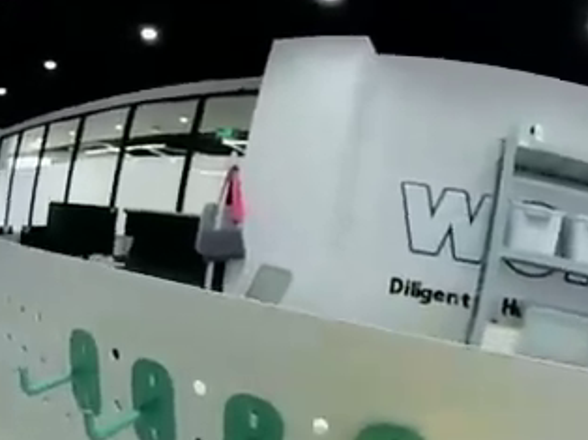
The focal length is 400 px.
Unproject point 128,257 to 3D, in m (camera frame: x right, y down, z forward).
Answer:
(-1.644, 0.287, 3.662)

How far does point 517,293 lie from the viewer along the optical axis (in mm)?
2114

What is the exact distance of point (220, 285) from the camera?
8.584ft

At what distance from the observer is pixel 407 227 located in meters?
2.469

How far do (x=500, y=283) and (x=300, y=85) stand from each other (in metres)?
1.852

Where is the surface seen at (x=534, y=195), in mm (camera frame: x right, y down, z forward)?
(1473, -212, 2154)

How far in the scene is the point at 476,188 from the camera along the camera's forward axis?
2.322 metres

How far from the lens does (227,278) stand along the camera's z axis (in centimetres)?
266.8

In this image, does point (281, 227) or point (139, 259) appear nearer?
point (281, 227)

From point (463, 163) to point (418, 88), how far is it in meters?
0.630

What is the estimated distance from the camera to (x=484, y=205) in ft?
7.515

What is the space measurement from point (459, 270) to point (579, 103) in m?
1.467

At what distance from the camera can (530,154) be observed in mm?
1764

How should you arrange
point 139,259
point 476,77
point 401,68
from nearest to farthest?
point 476,77 < point 401,68 < point 139,259

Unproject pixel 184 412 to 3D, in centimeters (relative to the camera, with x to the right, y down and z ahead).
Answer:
(-4.8, 7.5, 14.4)

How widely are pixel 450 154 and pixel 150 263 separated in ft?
8.862

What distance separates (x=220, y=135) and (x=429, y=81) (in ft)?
6.495

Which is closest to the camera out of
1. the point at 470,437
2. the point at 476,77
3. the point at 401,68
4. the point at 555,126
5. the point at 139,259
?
the point at 470,437

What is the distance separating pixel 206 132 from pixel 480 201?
2603 mm

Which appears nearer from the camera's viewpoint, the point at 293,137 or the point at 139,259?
the point at 293,137

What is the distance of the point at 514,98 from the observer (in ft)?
7.520

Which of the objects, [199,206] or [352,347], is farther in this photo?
[199,206]

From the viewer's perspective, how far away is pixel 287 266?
2.523 metres
